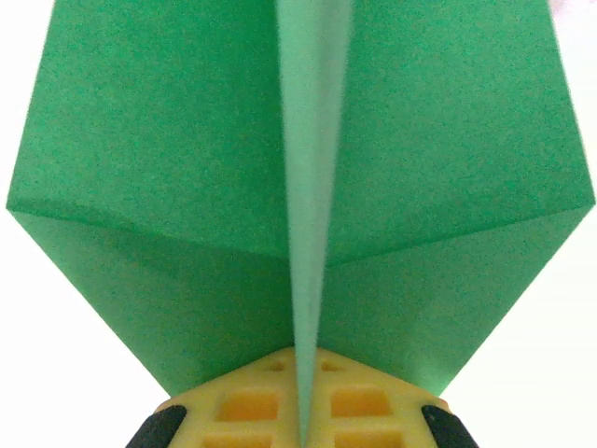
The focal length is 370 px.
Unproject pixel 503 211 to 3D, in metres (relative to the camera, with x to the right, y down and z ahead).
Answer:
(0.035, -0.003, 0.062)

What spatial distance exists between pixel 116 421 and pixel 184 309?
0.312 ft

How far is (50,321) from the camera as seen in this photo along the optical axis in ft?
0.390

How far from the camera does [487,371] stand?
0.137 metres

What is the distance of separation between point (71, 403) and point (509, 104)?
15.6cm

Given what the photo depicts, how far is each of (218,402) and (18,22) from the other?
109 millimetres

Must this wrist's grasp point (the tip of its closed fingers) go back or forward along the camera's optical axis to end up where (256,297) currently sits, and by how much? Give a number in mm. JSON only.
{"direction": "back", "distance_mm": 25}

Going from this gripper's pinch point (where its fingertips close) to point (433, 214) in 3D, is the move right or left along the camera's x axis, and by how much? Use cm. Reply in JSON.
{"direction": "right", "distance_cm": 2.2}

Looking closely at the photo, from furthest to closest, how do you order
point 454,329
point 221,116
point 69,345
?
1. point 69,345
2. point 454,329
3. point 221,116

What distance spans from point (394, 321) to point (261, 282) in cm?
2.8

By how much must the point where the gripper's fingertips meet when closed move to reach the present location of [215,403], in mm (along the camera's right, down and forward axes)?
(-16, -4, -28)

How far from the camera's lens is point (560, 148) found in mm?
62

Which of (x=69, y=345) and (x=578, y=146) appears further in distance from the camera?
(x=69, y=345)

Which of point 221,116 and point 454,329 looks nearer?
point 221,116

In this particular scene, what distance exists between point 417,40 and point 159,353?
0.073 metres

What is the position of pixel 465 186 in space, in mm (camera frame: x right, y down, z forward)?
(28, -7, 60)

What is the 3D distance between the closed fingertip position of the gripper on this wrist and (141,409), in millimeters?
74

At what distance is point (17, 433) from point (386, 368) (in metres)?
0.135

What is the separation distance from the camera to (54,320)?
119 millimetres

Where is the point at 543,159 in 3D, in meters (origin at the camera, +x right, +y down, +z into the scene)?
(0.041, -0.012, 0.061)

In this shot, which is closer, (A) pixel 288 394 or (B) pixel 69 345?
(A) pixel 288 394

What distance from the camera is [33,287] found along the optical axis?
0.116 m

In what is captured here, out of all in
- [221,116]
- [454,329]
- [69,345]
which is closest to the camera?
[221,116]

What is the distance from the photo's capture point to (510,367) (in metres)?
0.137

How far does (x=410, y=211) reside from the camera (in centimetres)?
6.0

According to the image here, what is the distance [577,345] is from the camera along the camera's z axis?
0.137 meters

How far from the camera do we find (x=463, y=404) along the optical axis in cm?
14.0
